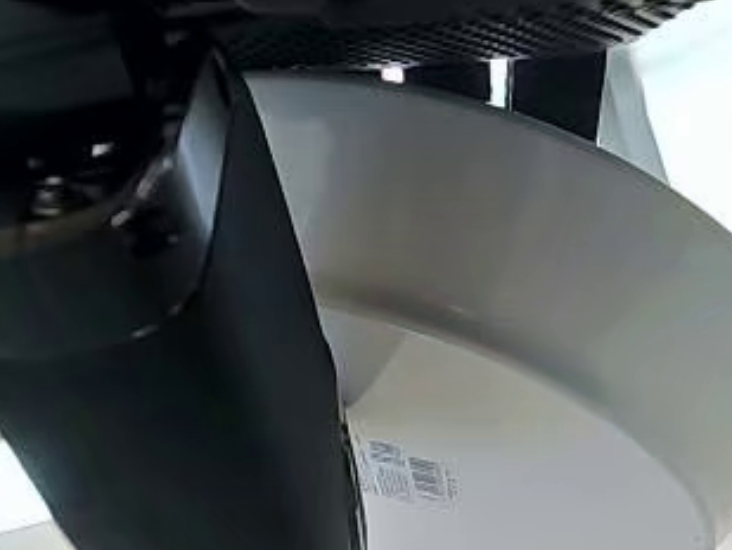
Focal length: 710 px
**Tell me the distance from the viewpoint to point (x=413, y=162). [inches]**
4.5 in

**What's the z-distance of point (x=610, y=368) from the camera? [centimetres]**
11.6 cm

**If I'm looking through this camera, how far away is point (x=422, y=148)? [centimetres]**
11.4 cm

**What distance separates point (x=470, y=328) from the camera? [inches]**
4.4 in

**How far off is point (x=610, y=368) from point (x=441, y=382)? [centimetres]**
2.7 cm

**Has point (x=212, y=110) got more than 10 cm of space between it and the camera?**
No

